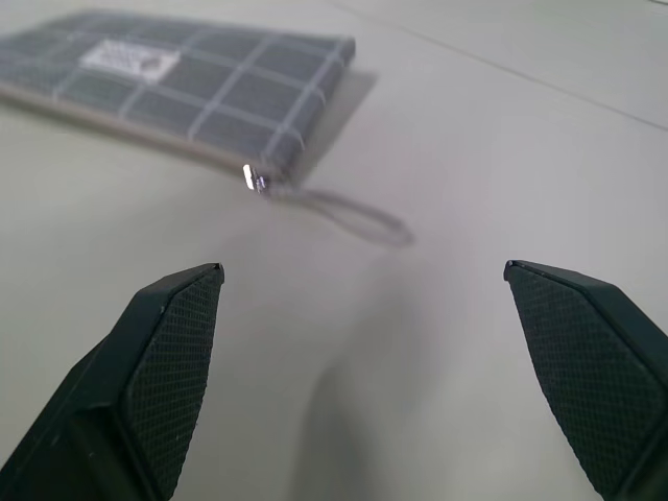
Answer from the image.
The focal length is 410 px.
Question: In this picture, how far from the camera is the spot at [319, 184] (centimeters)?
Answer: 18.9 centimeters.

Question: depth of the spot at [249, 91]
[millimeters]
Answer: 212 millimeters.

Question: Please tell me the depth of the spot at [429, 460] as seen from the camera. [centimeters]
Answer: 11.8 centimeters.

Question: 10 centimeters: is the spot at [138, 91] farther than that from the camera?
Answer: Yes.

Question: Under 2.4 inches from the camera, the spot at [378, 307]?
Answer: No.

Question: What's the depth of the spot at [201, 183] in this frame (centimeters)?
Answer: 18.6 centimeters.

